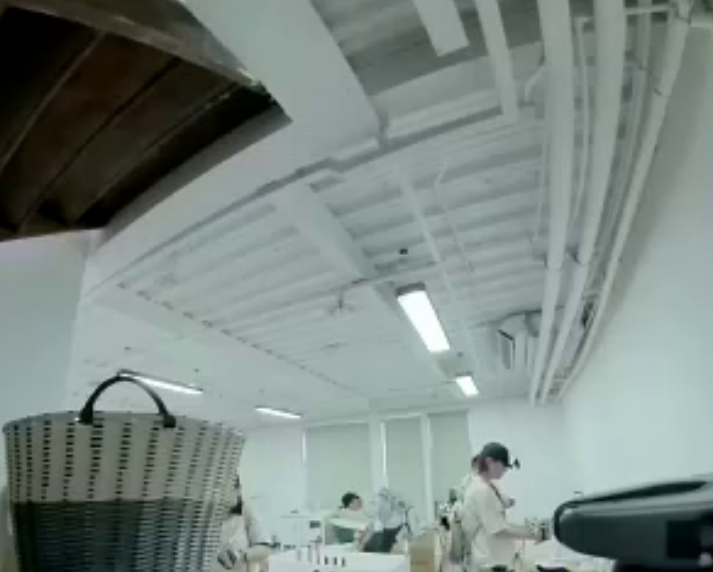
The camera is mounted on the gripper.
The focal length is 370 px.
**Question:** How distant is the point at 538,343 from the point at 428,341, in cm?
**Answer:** about 117.1 cm

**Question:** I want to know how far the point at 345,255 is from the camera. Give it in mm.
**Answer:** about 2279 mm

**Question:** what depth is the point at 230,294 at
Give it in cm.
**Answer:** about 294.9 cm

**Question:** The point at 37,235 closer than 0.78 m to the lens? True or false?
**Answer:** false

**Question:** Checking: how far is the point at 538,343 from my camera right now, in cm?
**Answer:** about 335.4 cm

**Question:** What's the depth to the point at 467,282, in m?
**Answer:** about 2.951 m

